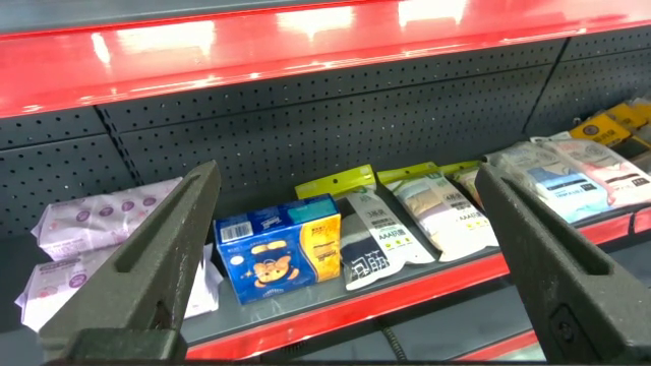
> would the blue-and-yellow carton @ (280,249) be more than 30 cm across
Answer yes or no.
No.
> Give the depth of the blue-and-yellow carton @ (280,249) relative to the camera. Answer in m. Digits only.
0.441
